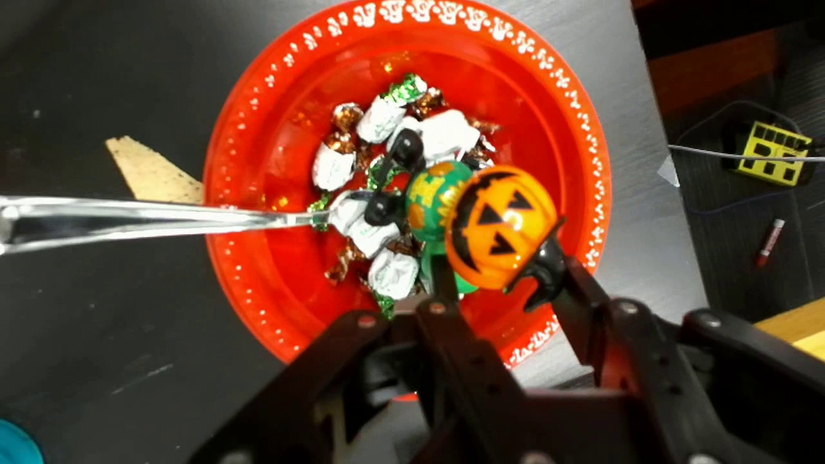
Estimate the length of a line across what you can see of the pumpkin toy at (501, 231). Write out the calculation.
True size ≈ 3.0 cm
Opposite edges: (459, 195), (532, 257)
Size in the image = √((532 - 459)² + (257 - 195)²) = 96 px
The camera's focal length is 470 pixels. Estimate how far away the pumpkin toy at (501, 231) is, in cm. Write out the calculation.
Depth = focal length · true size / size in the image = 470 · 3.0 / 96 = 14.7 cm
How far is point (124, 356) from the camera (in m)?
0.240
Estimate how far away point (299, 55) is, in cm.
18.2
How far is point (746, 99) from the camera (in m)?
1.113
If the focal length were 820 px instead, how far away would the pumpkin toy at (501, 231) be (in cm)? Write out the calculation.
Depth = focal length · true size / size in the image = 820 · 3.0 / 96 = 25.6 cm
